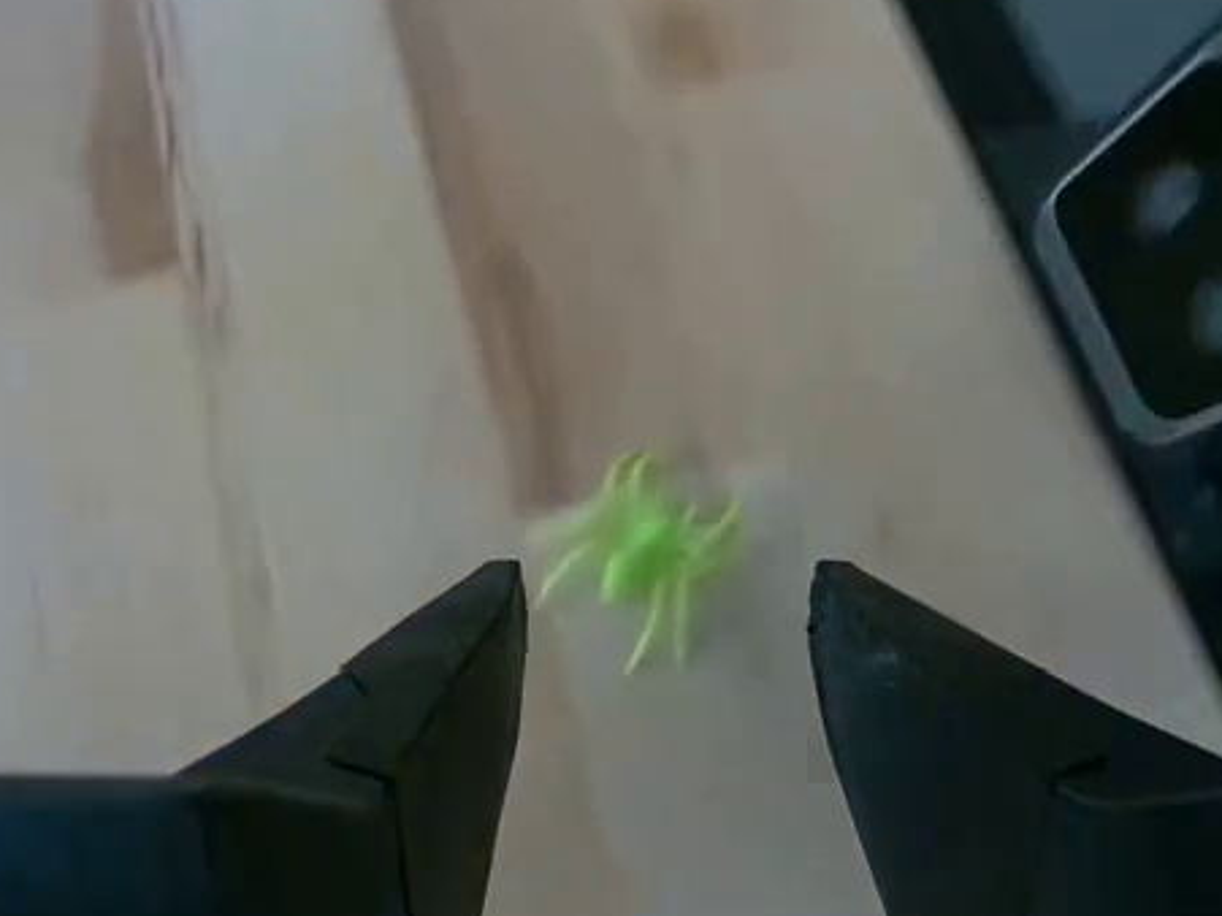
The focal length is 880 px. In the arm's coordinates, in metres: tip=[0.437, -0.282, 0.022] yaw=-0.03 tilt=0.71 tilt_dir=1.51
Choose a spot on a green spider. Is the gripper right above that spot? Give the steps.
Green spider: at (640, 529)
Spot straight below the gripper: (658, 640)
Gap right in the image ≈ -0.003 m
Gap up in the image ≈ 0.017 m
Image right, in the arm's axes = (cos(yaw), sin(yaw)) = (cos(-0.03), sin(-0.03)) = (1.000, -0.030)
Image up, in the arm's axes = (-sin(yaw), cos(yaw)) = (0.030, 1.000)
Move = gap right · image right + gap up · image up = -0.003 · (1.000, -0.030) + 0.017 · (0.030, 1.000) = (-0.002, 0.017) m
Target = tip + move = (0.437, -0.282) + (-0.002, 0.017) = (0.435, -0.265) m
Distance to move = √((-0.002)² + 0.017²) = 0.017 m
Lined up (within 0.02 m)? 0.017 < 0.02, so yes
